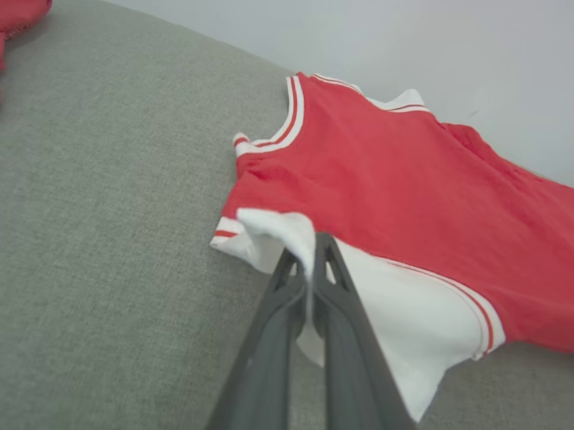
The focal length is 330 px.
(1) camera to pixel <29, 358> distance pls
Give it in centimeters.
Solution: 12.1 centimeters
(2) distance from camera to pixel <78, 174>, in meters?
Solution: 0.178 meters
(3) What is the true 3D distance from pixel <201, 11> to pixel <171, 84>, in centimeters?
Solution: 31.0 centimeters
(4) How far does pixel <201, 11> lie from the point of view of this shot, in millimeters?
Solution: 495 millimeters
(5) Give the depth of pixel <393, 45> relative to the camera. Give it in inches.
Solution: 19.6 inches
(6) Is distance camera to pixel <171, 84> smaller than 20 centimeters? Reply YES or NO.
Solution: NO
